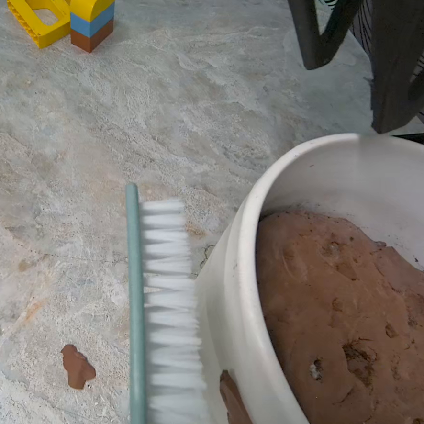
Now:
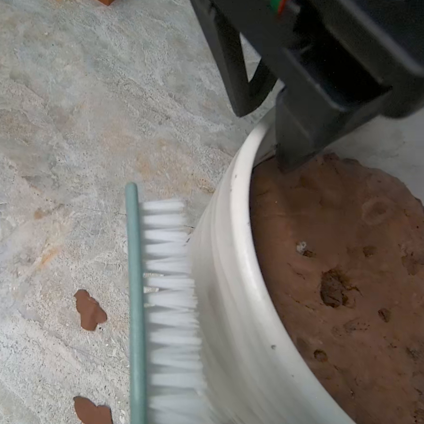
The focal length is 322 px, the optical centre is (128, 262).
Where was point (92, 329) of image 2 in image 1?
[80, 387]
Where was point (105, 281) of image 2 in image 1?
[93, 334]
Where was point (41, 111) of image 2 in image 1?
[24, 160]
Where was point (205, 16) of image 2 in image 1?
moved
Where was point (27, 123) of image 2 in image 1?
[9, 173]
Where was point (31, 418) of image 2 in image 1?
out of view
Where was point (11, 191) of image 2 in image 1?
out of view
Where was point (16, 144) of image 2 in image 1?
out of view
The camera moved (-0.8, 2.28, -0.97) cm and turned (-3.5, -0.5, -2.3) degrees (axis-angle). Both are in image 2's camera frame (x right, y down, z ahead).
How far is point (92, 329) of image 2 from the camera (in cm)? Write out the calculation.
Match in image 1: (80, 387)
Lens distortion: small, but non-square pixels can throw off triangulation
Estimated depth ≈ 26.8 cm
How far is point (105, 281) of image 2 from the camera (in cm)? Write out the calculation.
Match in image 1: (93, 334)
Lens distortion: small, but non-square pixels can throw off triangulation
Estimated depth ≈ 27.9 cm
